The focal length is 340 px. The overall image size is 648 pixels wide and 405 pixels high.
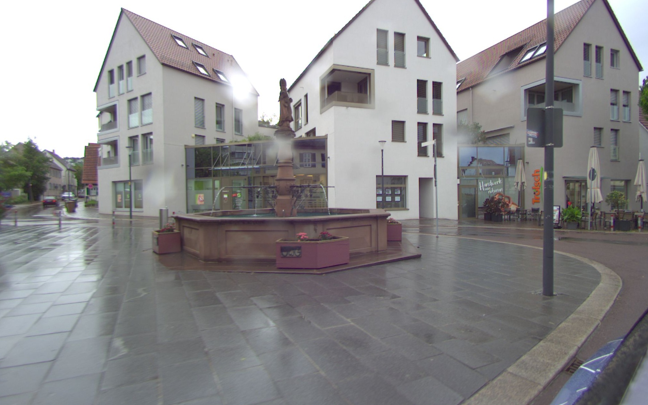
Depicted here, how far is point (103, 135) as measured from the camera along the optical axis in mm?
29590

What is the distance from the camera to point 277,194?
32.5 feet

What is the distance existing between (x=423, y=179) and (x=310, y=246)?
20.4 meters

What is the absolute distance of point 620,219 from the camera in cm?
1681

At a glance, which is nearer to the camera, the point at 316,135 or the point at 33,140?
the point at 316,135

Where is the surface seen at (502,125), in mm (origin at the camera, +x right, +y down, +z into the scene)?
(14277, -5901, 27165)

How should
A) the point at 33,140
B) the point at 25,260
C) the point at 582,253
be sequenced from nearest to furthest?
1. the point at 25,260
2. the point at 582,253
3. the point at 33,140

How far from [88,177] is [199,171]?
3509cm

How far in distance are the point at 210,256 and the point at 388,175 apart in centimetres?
1727

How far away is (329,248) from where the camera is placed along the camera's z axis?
6.68m

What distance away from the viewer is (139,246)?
9.71 m

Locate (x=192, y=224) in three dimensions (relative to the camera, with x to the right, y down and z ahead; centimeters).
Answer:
(-323, 51, 827)

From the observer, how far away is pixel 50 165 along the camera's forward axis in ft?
233

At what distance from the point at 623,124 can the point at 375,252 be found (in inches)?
1124

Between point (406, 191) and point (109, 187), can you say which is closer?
point (406, 191)

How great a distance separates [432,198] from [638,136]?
17.3 metres

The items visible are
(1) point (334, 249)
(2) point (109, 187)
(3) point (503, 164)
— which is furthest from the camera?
(2) point (109, 187)

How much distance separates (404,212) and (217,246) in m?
17.7

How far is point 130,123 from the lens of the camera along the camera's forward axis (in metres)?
27.4

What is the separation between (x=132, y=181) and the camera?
90.2ft

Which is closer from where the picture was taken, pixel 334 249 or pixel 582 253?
pixel 334 249

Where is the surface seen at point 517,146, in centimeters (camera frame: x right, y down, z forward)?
(1436, -402, 2523)

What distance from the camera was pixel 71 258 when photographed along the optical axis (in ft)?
25.4
